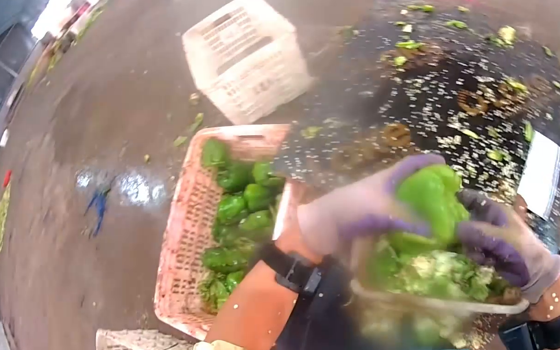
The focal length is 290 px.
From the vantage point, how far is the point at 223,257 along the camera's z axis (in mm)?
789

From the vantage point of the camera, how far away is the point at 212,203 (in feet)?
2.880

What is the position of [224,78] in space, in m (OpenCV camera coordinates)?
(-0.195, -0.322, 0.900)

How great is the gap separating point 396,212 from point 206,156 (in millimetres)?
645

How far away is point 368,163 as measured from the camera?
1.730 ft

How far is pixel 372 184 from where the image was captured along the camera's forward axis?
28.1cm

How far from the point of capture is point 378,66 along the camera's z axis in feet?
2.022

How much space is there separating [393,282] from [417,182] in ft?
1.207

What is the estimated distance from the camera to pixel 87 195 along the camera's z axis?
53.00 inches

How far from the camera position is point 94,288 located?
1.115 metres

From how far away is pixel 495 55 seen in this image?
0.533m

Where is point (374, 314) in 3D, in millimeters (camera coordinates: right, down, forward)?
(252, 384, 685)

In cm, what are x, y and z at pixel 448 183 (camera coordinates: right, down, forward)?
(16.9, 0.4, 25.3)

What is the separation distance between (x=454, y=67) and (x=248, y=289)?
2.118 feet

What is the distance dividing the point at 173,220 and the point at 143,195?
22.45 inches

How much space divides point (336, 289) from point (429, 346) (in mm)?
536

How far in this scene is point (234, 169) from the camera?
83.4 centimetres
